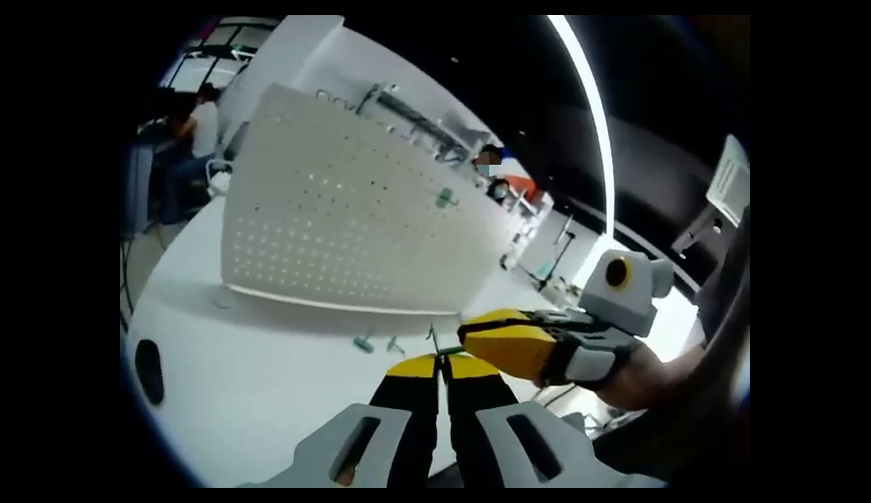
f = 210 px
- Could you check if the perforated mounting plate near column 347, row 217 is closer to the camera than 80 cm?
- yep
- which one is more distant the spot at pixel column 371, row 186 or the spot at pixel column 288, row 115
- the spot at pixel column 371, row 186
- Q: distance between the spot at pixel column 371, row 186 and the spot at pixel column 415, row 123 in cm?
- about 268.6 cm
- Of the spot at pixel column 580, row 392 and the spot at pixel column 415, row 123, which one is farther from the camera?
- the spot at pixel column 415, row 123
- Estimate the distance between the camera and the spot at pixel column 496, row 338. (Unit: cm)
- about 9.2 cm
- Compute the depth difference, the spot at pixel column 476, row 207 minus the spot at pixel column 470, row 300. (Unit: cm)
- about -21.9 cm
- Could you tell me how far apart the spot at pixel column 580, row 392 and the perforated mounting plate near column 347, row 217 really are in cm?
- about 94.2 cm
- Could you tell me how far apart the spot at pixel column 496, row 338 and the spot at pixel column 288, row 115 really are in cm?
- about 35.8 cm
